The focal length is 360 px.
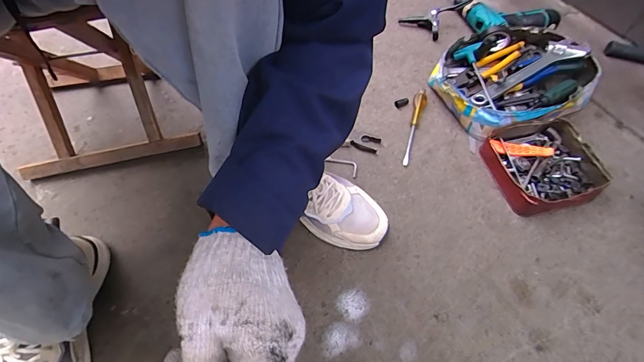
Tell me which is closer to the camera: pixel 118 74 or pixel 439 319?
pixel 439 319

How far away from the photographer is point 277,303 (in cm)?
23.8

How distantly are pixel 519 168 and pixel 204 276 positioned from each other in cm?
58.0

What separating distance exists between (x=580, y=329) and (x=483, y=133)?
0.341 metres

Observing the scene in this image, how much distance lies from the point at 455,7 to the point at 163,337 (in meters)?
0.966

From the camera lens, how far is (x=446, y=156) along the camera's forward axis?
0.685m

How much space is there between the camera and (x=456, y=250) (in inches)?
22.14

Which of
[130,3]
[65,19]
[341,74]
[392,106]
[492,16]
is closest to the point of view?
[130,3]

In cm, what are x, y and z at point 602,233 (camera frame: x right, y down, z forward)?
(43.2, 8.1, 55.1)

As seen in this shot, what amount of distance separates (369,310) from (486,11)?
754 mm

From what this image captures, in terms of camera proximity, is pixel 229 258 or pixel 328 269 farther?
pixel 328 269

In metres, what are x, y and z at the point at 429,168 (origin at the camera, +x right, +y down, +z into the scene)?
(0.199, -0.023, 0.662)

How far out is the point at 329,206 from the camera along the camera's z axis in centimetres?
53.8

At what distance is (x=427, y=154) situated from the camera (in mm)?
678

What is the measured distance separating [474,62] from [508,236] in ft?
1.298

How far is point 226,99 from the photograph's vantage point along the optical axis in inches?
11.31

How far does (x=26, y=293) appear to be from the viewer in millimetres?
320

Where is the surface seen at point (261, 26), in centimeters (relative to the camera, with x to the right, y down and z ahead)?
(-4.8, -12.3, 28.5)

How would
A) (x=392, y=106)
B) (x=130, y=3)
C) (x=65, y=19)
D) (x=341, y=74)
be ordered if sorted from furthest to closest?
(x=392, y=106), (x=65, y=19), (x=341, y=74), (x=130, y=3)

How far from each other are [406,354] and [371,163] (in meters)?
0.323

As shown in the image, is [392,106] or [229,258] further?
[392,106]

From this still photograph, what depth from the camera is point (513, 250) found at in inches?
21.97

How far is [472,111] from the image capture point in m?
0.670
